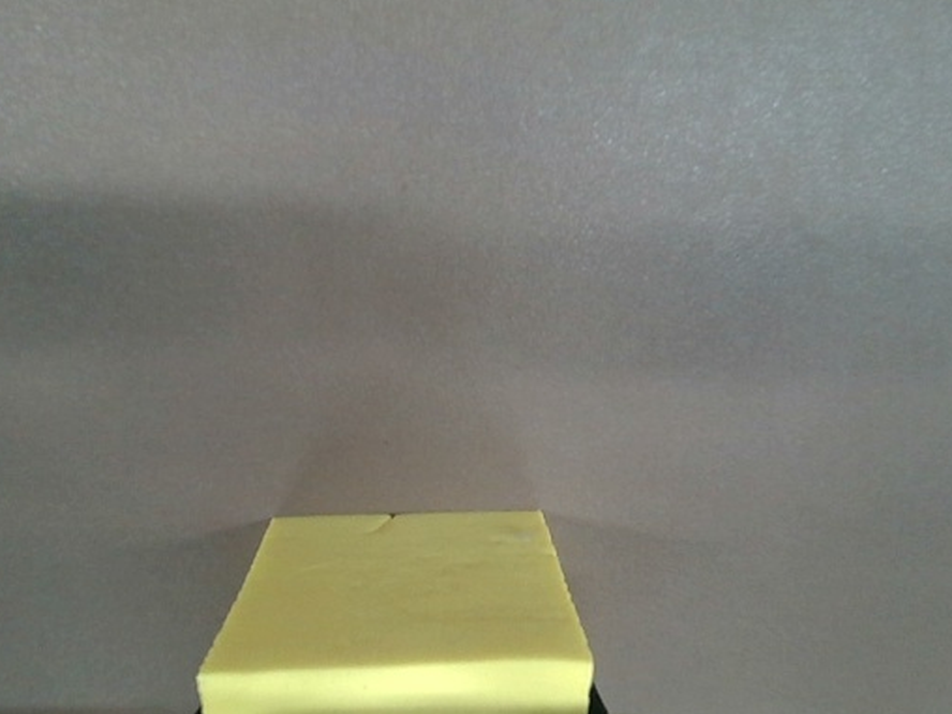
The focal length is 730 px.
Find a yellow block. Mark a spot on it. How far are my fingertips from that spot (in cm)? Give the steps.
Where the fingertips would meet: pixel (410, 673), depth ≈ 16.4 cm
Yellow block: pixel (398, 669), depth ≈ 11.0 cm
Ahead = object depth - fingertip depth = 11.0 - 16.4 = -5.4 cm
Right of the fingertips ≈ 0.2 cm
Down from the fingertips ≈ -2.0 cm
Distance = √(ahead² + right² + down²) = √((-5.4)² + 0.2² + (-2.0)²) = 5.8 cm
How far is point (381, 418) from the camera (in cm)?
16.1
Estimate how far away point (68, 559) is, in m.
0.167
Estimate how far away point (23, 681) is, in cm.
17.5
